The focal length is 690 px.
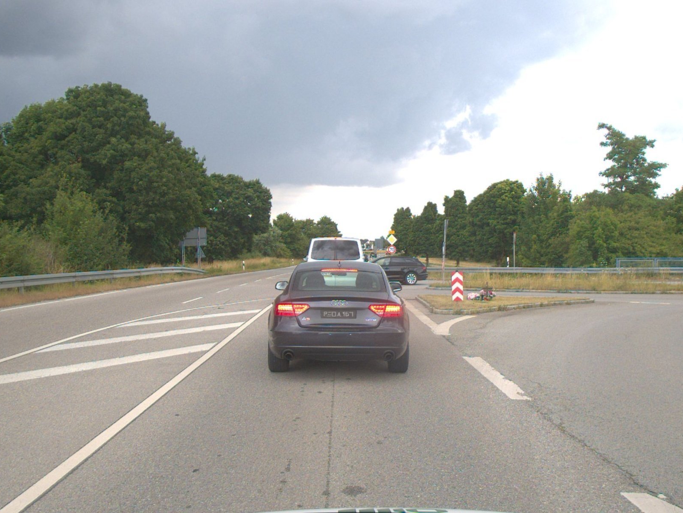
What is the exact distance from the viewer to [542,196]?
6331cm

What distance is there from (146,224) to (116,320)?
2840cm

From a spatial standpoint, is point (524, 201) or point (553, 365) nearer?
point (553, 365)

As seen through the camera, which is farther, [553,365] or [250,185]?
[250,185]

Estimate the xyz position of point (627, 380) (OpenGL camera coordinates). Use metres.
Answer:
(3.53, -1.46, -8.45)

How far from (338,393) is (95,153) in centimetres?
3987

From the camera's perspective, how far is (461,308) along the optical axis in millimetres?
17925

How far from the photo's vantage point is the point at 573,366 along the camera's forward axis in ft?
31.2

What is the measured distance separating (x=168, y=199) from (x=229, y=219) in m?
33.7

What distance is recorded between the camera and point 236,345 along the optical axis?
1142cm

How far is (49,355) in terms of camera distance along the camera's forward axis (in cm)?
1022

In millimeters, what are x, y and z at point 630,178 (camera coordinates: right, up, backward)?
(20408, 5234, -48205)

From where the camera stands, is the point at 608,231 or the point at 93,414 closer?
the point at 93,414

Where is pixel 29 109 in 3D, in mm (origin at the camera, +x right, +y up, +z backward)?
(-22887, 10249, -50979)

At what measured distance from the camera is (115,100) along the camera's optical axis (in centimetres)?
4517

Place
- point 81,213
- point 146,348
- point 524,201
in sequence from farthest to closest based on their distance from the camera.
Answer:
1. point 524,201
2. point 81,213
3. point 146,348

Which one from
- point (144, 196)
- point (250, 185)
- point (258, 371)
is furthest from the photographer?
point (250, 185)

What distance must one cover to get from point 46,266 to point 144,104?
2511 cm

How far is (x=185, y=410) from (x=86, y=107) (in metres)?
42.2

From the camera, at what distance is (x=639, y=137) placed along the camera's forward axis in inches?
1924

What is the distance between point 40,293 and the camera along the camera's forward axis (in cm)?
2229

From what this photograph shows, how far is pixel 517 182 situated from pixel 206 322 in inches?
2426

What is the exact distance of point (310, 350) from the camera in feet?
26.3
